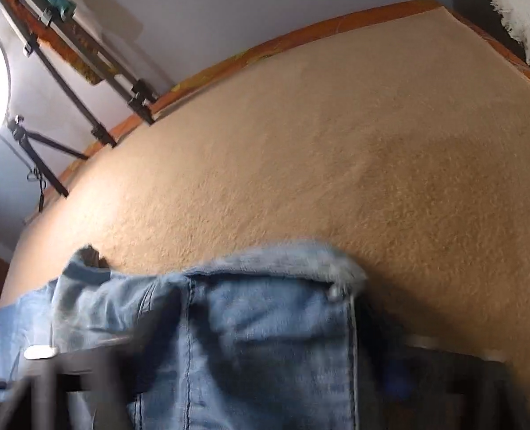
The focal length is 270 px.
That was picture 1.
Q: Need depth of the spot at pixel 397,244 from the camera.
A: Estimated at 124 mm.
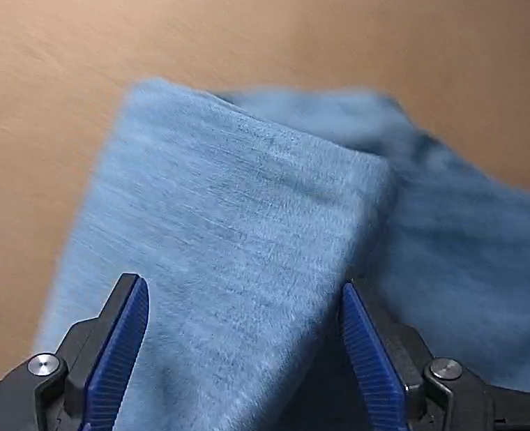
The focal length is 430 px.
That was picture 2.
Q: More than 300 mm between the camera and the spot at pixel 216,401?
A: No.
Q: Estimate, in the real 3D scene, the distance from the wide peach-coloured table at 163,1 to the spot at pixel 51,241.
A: Approximately 170 mm.
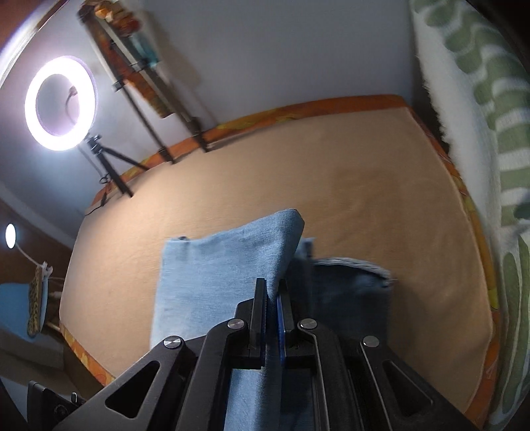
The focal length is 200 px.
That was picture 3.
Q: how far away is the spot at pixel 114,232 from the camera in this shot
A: About 429 mm.
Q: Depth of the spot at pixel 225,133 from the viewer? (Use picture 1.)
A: Maybe 252 mm.
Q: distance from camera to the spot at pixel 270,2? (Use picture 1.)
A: 305 mm from the camera.
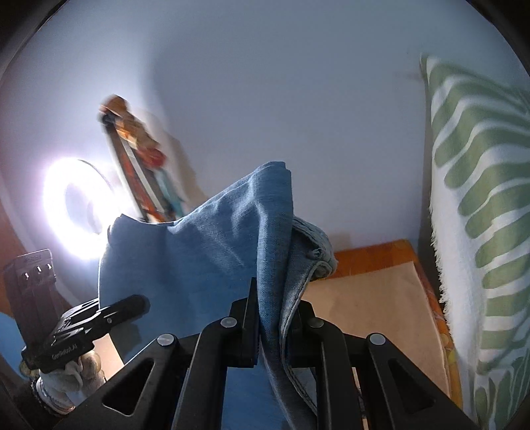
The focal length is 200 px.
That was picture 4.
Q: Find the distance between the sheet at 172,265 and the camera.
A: Its depth is about 162 mm.
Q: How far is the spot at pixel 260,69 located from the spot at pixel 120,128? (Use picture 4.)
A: Straight line: 255 mm.
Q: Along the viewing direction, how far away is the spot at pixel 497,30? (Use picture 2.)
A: That's 248 mm.
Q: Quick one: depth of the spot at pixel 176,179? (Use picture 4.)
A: It's roughly 414 mm from the lens.
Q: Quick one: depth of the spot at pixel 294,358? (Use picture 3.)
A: It's 65 mm away.
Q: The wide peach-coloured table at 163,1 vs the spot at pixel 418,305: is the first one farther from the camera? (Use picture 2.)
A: Yes.
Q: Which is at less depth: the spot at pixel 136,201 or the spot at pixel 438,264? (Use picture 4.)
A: Looks like the spot at pixel 438,264.
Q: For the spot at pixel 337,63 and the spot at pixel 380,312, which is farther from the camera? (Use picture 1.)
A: The spot at pixel 337,63 is further.
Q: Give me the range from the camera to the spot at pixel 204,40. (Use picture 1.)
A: It's about 357 mm away.
